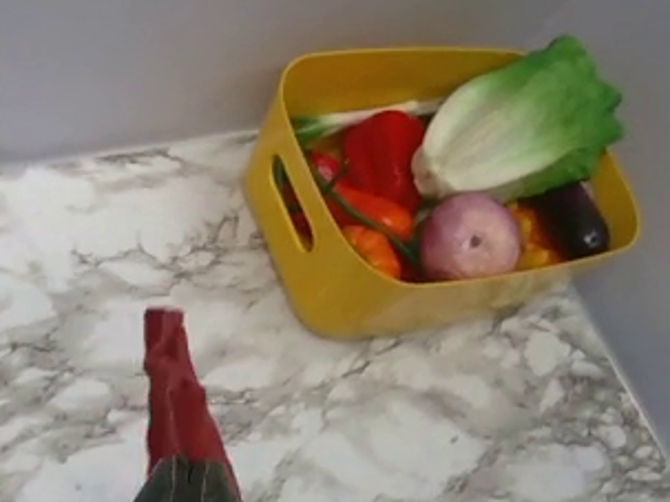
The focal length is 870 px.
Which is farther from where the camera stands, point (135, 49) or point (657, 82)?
point (657, 82)

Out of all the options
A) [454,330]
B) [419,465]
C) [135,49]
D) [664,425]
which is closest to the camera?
[135,49]

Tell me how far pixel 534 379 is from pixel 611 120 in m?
0.226

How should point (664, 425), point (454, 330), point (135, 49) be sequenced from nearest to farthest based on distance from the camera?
point (135, 49), point (454, 330), point (664, 425)

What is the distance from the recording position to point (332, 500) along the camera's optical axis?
2.062ft

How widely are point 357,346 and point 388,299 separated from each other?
0.097 meters

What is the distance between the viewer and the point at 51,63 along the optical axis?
0.586 meters

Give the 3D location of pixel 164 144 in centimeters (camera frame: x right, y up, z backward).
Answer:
(-14.3, 8.8, -73.0)

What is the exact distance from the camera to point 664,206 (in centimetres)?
84.2

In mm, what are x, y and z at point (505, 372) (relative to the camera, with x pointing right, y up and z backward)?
(148, -108, -776)

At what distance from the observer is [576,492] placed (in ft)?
2.437

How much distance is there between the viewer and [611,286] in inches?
35.17

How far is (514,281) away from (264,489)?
0.822ft

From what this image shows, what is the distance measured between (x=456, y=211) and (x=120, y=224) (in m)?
0.259

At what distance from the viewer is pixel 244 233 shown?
72.1 centimetres

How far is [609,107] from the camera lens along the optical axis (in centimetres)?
75.5

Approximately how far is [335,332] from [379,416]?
0.076 m

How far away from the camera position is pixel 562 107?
0.730 m

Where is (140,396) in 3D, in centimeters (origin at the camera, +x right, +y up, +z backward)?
(-13.8, -10.3, -59.9)

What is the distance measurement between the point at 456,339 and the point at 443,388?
0.176 ft

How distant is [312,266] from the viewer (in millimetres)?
654

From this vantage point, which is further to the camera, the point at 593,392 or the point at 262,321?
the point at 593,392

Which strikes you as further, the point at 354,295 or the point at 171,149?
the point at 171,149
